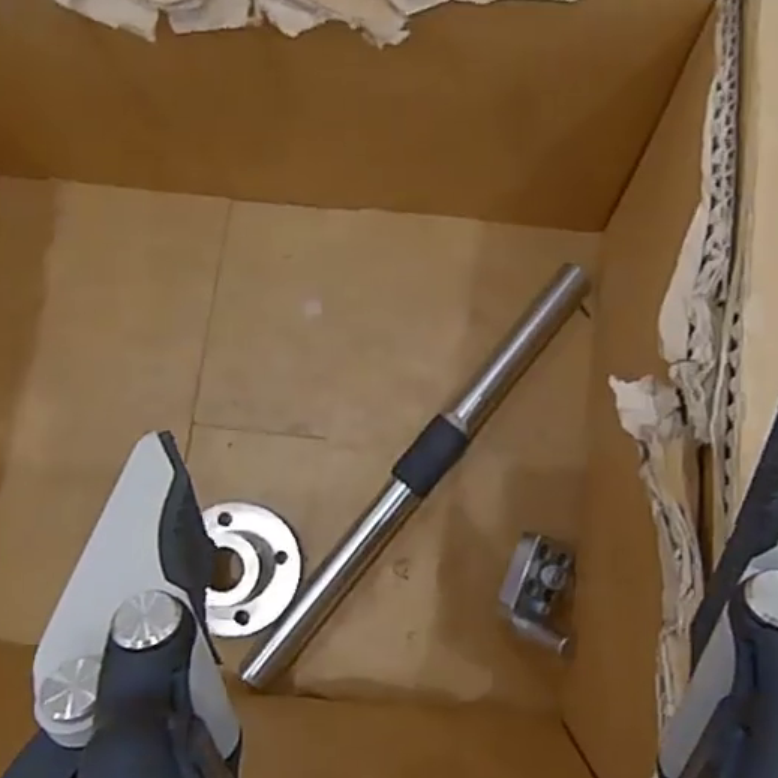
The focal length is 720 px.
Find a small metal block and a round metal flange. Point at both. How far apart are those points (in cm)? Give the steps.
Small metal block: at (540, 583), depth ≈ 29.1 cm
Round metal flange: at (248, 567), depth ≈ 30.3 cm
Gap across the image ≈ 12.1 cm
Depth gap = 30.3 - 29.1 = 1.2 cm
Total distance = √(gap across the image² + depth gap²) = √(12.1² + 1.2²) = 12.2 cm
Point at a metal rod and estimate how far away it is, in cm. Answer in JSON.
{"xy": [451, 435], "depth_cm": 30.7}
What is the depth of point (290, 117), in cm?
26.5
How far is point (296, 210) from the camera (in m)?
0.337
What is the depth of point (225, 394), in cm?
32.3
